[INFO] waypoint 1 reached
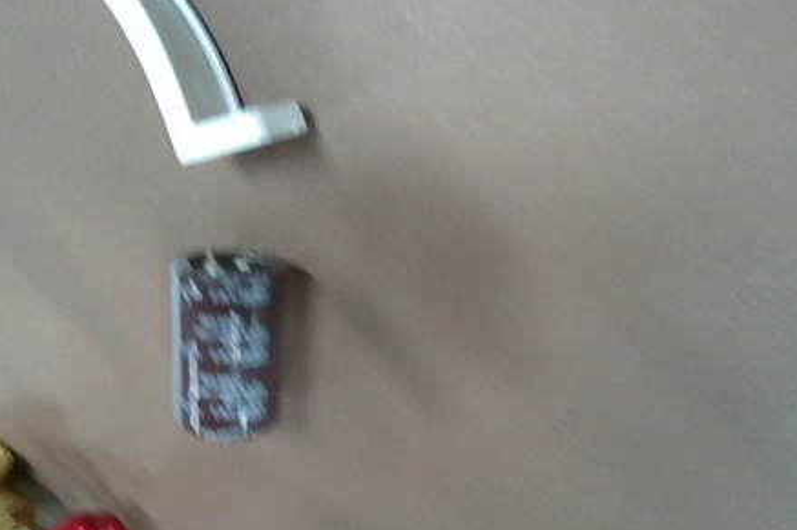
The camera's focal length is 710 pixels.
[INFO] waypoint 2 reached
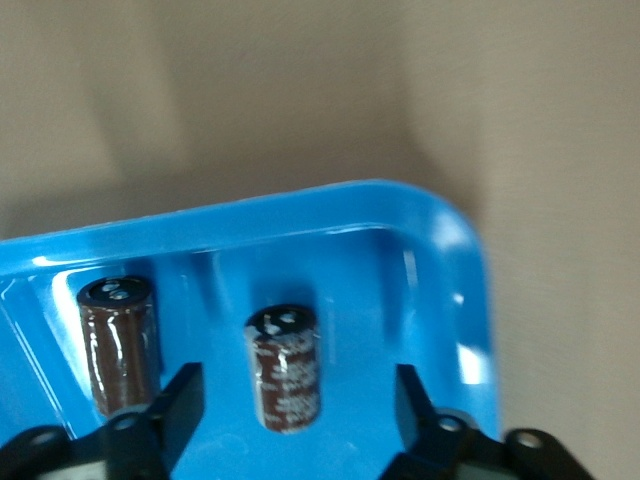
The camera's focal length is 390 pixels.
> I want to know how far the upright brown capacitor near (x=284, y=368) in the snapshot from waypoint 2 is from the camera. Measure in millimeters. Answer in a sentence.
The camera is 156mm from the upright brown capacitor near (x=284, y=368) in the snapshot from waypoint 2.
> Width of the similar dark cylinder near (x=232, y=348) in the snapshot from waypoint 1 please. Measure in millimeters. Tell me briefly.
Roughly 28mm.
